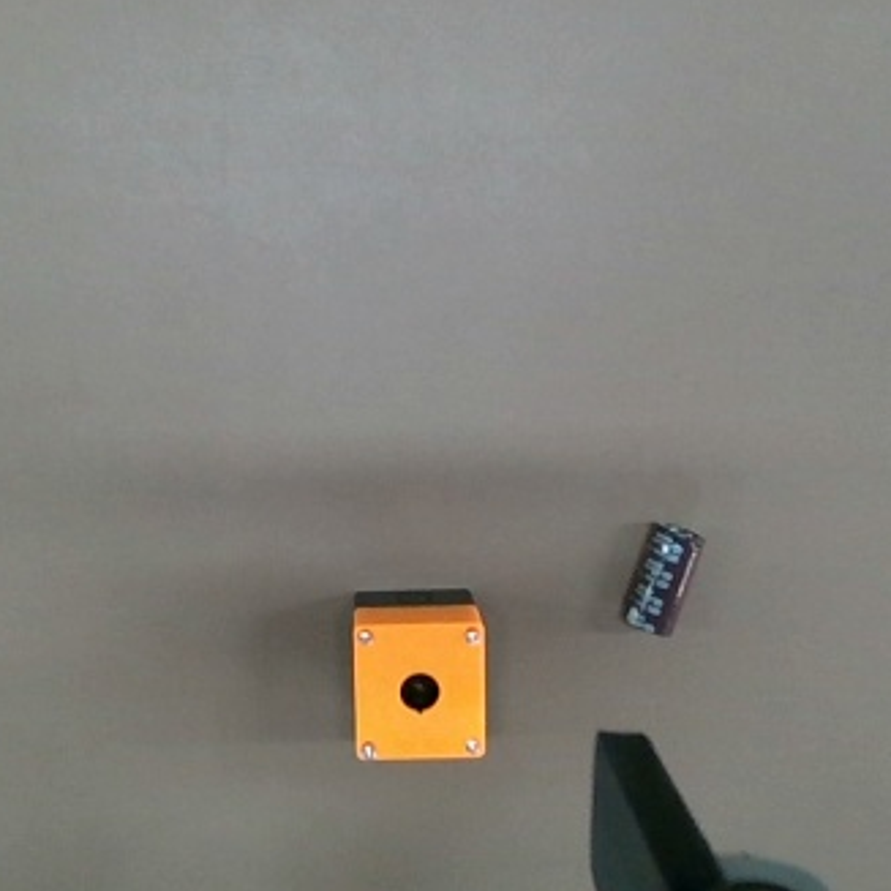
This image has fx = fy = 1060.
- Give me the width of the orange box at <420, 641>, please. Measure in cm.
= 7.1
